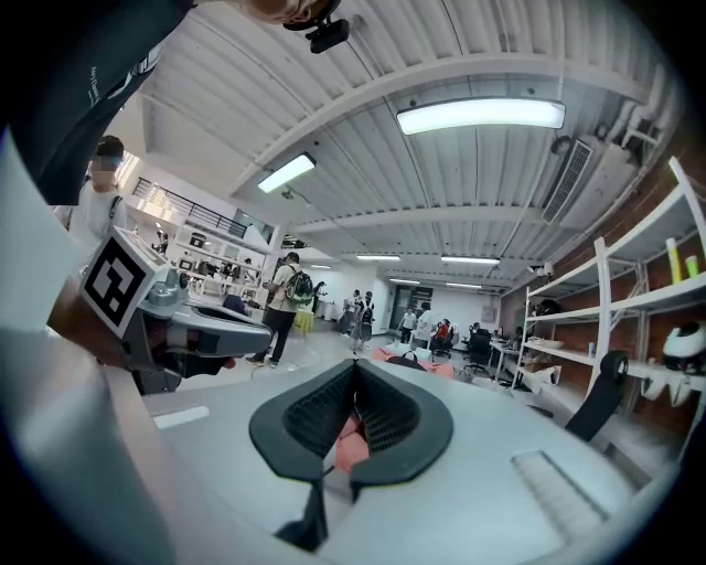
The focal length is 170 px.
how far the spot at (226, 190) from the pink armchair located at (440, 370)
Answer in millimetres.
4484 millimetres.
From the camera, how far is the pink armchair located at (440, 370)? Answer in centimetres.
105 centimetres.
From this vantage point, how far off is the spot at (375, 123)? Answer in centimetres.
130 centimetres.
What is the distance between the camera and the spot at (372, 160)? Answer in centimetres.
182 centimetres.
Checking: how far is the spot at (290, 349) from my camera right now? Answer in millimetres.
3149 millimetres.
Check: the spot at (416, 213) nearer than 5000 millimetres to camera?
Yes.
